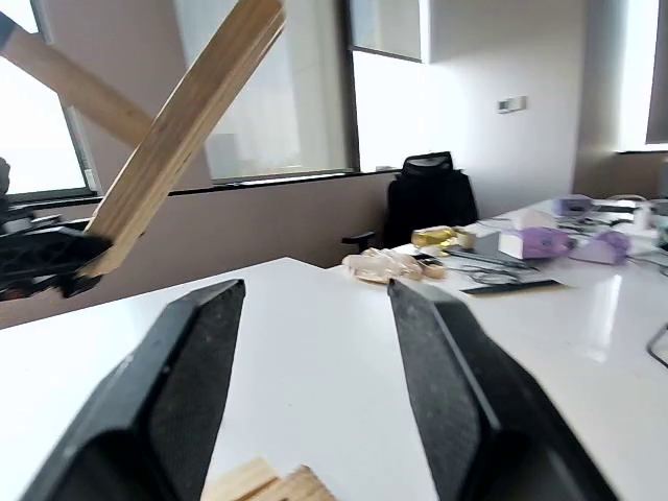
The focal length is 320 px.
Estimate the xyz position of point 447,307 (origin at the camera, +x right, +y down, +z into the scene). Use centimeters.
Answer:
(2.7, 0.9, 7.2)

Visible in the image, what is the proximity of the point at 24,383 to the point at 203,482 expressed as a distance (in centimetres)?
59.6

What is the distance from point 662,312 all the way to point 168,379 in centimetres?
75.3

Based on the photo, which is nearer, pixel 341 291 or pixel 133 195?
pixel 133 195

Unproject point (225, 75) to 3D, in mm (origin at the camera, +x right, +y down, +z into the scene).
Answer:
(-64, -121, 199)

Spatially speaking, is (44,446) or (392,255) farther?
(392,255)

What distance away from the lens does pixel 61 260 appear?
0.19 metres

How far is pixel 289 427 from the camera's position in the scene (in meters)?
0.36

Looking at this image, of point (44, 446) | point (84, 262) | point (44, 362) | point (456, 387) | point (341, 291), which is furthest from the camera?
point (341, 291)

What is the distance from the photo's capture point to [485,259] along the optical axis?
813 millimetres

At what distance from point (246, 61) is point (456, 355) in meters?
0.22

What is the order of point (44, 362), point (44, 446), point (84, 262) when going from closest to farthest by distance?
1. point (84, 262)
2. point (44, 446)
3. point (44, 362)

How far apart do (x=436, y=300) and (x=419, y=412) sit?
29 millimetres

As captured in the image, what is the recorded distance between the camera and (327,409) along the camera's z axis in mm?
377

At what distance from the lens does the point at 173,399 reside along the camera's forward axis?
2.41 inches

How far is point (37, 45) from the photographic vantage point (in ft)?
0.62

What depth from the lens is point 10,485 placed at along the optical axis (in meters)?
0.30

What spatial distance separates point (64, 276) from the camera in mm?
198

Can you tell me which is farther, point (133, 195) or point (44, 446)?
point (44, 446)

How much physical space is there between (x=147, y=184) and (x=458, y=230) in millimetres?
953

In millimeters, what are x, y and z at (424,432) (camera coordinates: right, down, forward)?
(23, 39, 76)

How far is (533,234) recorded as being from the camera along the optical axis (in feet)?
2.49
